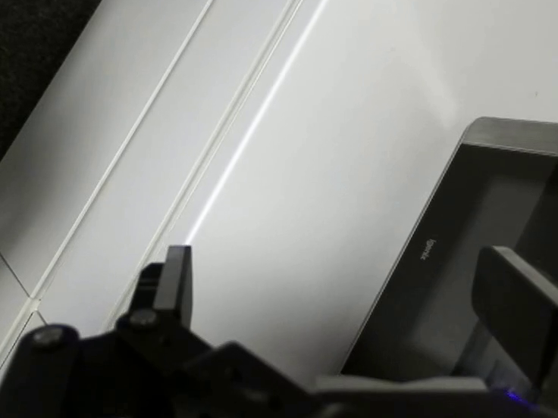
Find the depth of the point at 201,1. (Unit: meters) Just the number.
0.71
Give me the depth of the point at 13,282. (Unit: meters) Just the number.
0.70
Distance of the white countertop at 293,231 from the lens? (Unit: meters) Just the number.
0.54
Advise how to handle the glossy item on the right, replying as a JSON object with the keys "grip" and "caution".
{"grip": "hold it gently by its edges", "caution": "avoid scratching or pressing hard on the shiny face"}
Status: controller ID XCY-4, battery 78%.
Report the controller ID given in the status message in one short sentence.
The controller ID is XCY-4.
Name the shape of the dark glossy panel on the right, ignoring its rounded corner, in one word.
Rectangle
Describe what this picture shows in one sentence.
A black gripper is held over a smooth white surface, with a dark glossy panel with a silvery edge on the right and white panels separated by grooves on the left.
Estimate how far from the lens the point at 25,101 is. (Unit: meters) Just the number.
1.18
